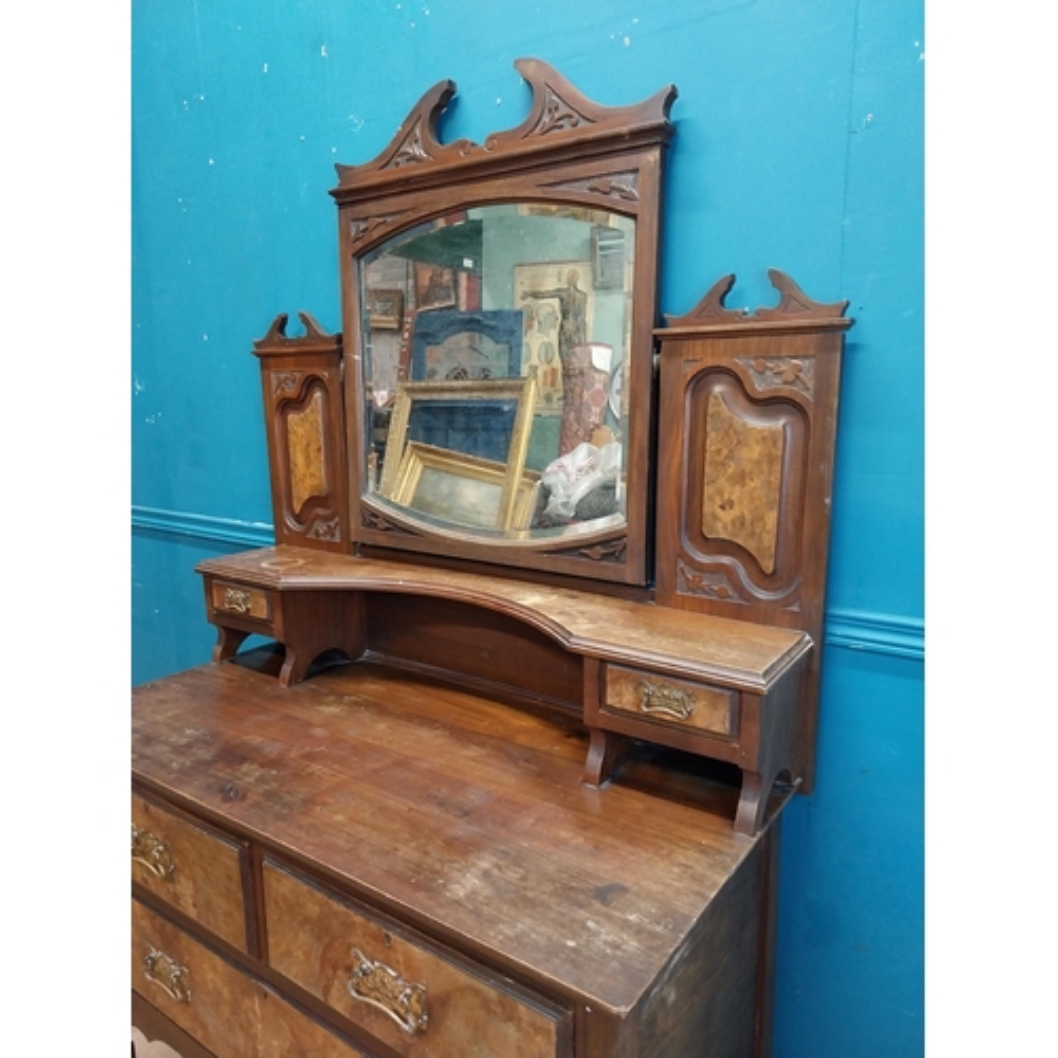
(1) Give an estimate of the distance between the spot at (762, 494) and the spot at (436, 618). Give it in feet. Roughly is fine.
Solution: 2 ft
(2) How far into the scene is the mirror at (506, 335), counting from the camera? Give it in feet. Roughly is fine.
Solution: 5 ft
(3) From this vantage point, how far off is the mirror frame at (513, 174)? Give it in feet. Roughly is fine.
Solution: 5 ft
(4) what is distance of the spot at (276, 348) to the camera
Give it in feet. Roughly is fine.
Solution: 6 ft
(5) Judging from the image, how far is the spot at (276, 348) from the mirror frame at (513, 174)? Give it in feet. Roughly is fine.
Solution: 2 ft
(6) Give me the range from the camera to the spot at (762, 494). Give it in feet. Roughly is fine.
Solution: 4 ft
